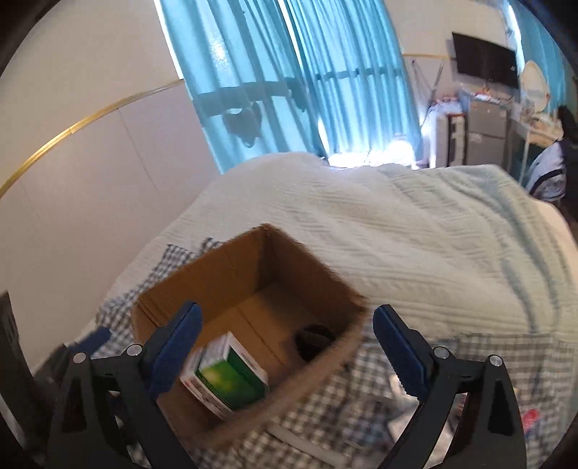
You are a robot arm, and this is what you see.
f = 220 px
Find the distance between the surface at [352, 64] and the camera. Use a full sentence.
As far as I can tell, the surface at [352, 64] is 155.9 cm from the camera.

Looking at this photo, what's the depth of the open cardboard box located at [169, 289]? Use a full sentence.
Along the camera's viewing axis, the open cardboard box located at [169, 289] is 31.2 cm out.

